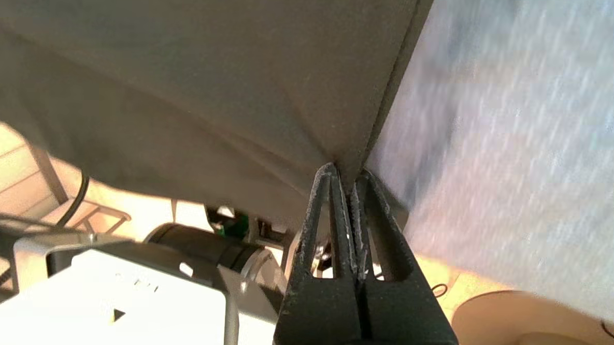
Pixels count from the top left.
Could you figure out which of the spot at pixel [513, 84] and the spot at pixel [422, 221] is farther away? Between the spot at pixel [422, 221] and the spot at pixel [513, 84], the one that lies farther from the camera is the spot at pixel [422, 221].
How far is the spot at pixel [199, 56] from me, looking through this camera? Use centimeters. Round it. Relative to the camera, the spot at pixel [199, 56] sits at a depth of 14 cm.
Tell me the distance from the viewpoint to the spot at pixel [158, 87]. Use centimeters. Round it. In camera coordinates, the spot at pixel [158, 87] has a depth of 16 cm.
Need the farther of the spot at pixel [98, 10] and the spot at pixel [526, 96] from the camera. Between the spot at pixel [526, 96] and the spot at pixel [98, 10], the one that lies farther from the camera is the spot at pixel [98, 10].
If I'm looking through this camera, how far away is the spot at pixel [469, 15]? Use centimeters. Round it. The spot at pixel [469, 15] is at a depth of 11 cm.
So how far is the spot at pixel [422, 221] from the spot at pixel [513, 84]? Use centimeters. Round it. From the spot at pixel [422, 221] to the spot at pixel [513, 84] it is 8 cm.
